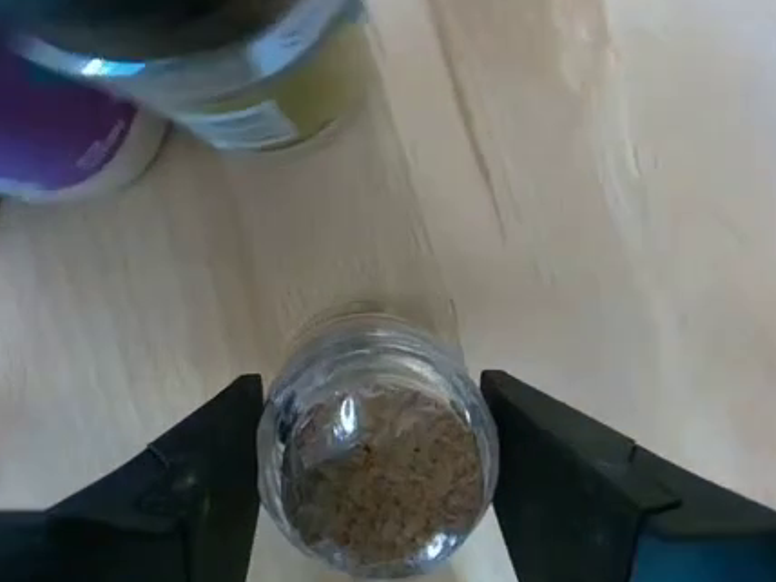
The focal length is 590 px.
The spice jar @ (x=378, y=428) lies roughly 1.0 in from the fingertips.
